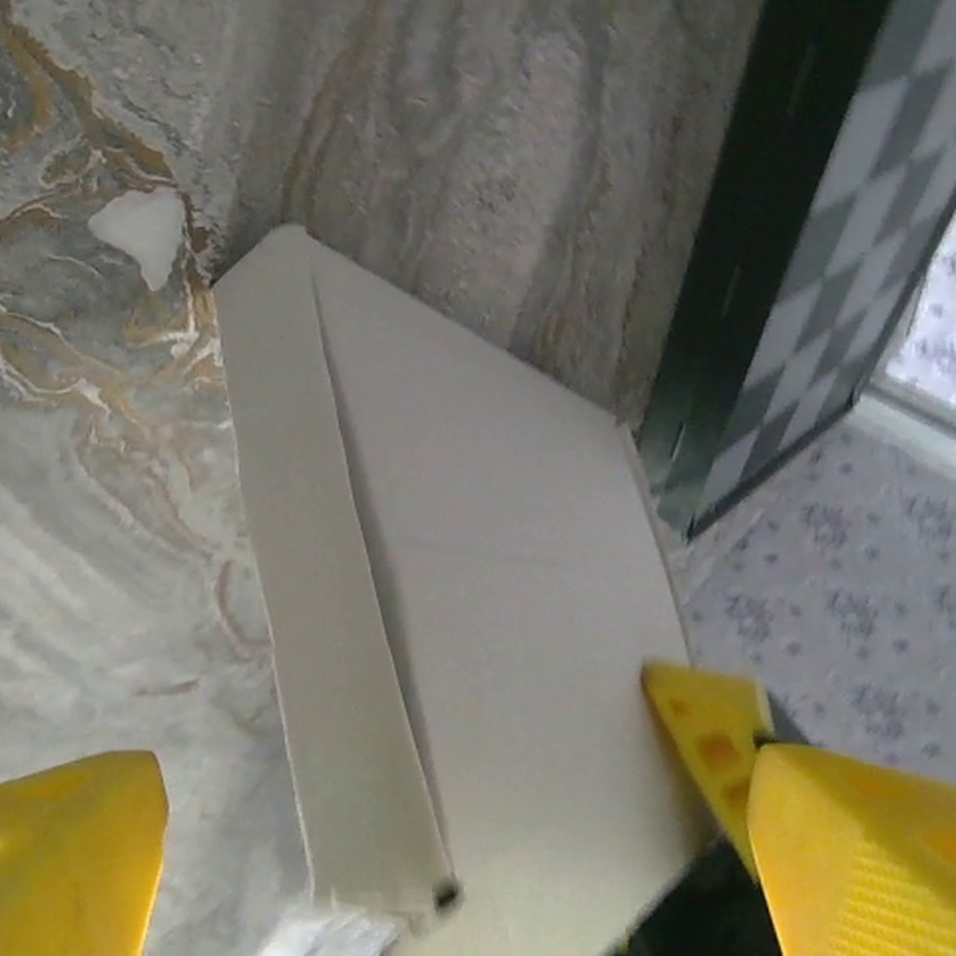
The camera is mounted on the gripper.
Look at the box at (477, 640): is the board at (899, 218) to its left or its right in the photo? Right.
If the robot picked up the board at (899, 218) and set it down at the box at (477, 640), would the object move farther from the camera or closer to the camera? Closer.
